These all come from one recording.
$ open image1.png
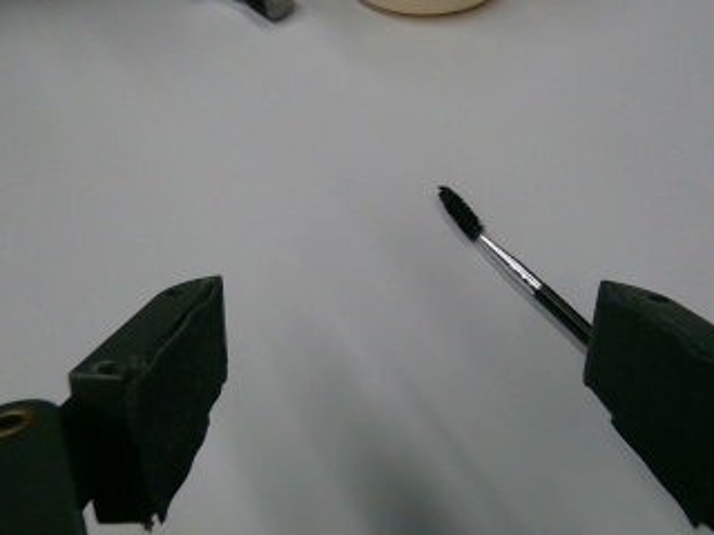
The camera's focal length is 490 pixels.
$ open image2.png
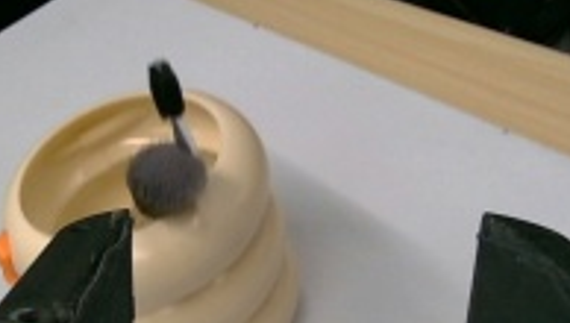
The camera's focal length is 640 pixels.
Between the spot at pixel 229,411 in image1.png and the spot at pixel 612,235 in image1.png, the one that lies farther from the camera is the spot at pixel 612,235 in image1.png.
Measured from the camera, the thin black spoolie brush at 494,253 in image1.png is 17.7 centimetres away.
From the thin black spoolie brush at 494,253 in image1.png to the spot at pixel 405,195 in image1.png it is 4.4 centimetres.
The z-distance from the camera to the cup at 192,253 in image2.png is 20.6 centimetres.
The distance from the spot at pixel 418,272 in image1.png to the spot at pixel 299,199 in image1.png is 6.0 centimetres.
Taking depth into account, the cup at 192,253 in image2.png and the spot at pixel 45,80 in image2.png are 31.8 centimetres apart.
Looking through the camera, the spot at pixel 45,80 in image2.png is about 47.2 centimetres away.
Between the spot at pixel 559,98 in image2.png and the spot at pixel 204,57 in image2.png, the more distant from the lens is the spot at pixel 204,57 in image2.png.
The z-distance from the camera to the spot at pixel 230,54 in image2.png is 44.7 centimetres.
